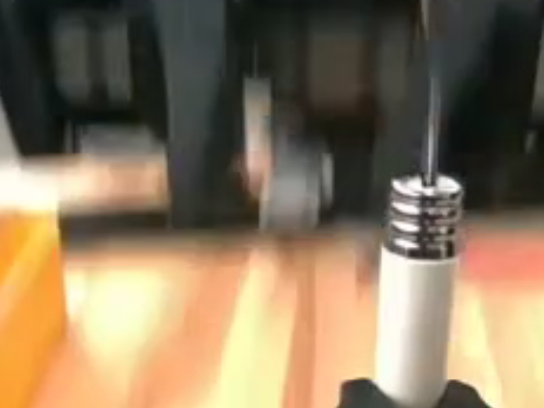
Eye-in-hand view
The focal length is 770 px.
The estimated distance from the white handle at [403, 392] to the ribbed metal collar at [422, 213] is 0.02m.
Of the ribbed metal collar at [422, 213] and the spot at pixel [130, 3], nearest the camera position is the ribbed metal collar at [422, 213].
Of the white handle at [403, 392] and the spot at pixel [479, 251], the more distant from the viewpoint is the spot at pixel [479, 251].
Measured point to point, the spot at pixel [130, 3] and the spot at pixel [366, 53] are 0.07m apart.
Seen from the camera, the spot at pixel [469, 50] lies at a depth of 0.19m.
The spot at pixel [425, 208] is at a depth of 0.09m.
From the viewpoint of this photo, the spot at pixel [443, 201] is 0.09m away.
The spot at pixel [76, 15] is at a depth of 0.23m.
